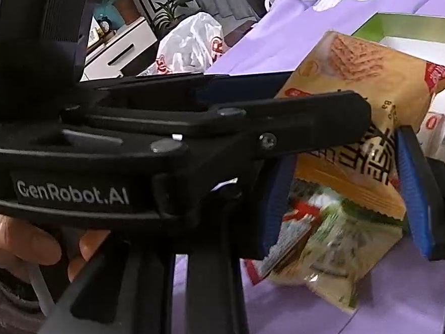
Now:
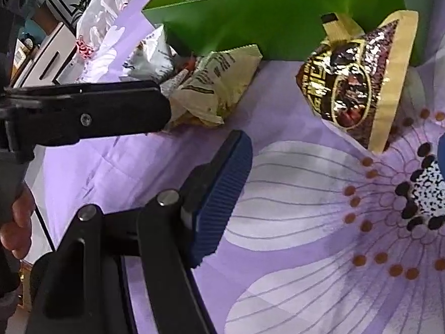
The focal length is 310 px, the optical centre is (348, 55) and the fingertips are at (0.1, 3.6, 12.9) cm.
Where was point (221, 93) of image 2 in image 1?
[353, 274]
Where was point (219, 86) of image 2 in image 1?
[352, 268]
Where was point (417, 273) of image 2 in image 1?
out of view
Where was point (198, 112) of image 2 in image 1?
[328, 296]
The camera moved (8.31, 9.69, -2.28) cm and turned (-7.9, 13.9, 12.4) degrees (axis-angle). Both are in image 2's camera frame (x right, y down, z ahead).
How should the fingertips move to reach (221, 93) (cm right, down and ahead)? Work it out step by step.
In image 1: (353, 274)
Lens distortion: too large to triangulate
Estimated depth: about 21.4 cm
Right of the camera: about -9.4 cm
Down from the camera: about 2.9 cm
From the fingertips = (right, down, depth) - fingertips = (-9.4, 2.9, 21.4) - (0.1, 3.6, 12.9) = (-9.5, -0.7, 8.5) cm
Between the fingers? no
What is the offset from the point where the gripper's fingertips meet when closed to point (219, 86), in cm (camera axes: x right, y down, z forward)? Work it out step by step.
In image 1: (352, 268)
Lens distortion: too large to triangulate
Estimated depth: about 21.7 cm
Right of the camera: about -9.7 cm
Down from the camera: about 2.4 cm
From the fingertips = (right, down, depth) - fingertips = (-9.7, 2.4, 21.7) - (0.1, 3.6, 12.9) = (-9.8, -1.2, 8.8) cm
Between the fingers? no
